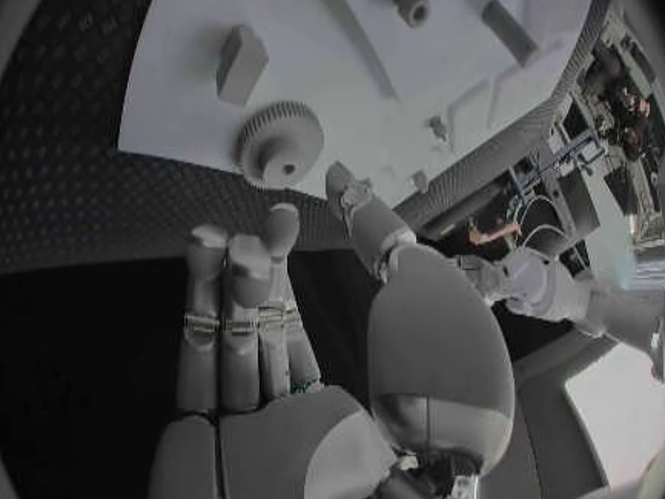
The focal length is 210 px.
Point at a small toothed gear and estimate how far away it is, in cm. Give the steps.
Location: (280, 143)
Endpoints: (281, 102), (281, 188)
Span in pixels = 188 - 102 = 86 px
Real span ≈ 4.9 cm
Depth = focal length × real span / span in pixels = 210 × 4.9 / 86 = 12.0 cm
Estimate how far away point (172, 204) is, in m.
0.135
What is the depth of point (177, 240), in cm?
17.5
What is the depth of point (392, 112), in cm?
14.9
